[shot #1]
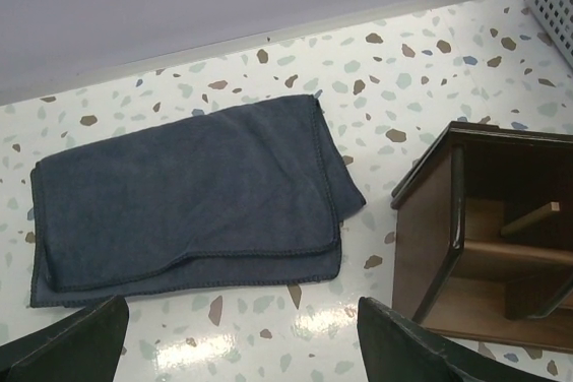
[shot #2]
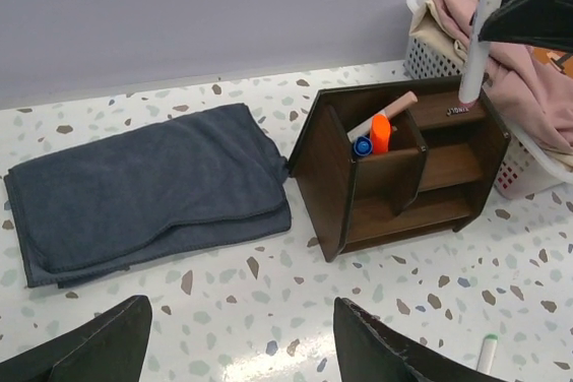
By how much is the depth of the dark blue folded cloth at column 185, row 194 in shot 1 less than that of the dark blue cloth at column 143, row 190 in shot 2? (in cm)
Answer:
6.5
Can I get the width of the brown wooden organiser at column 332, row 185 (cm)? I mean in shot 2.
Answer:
22.8
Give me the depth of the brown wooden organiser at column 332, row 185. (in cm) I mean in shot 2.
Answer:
40.1
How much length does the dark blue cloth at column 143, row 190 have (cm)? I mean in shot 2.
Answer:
31.3
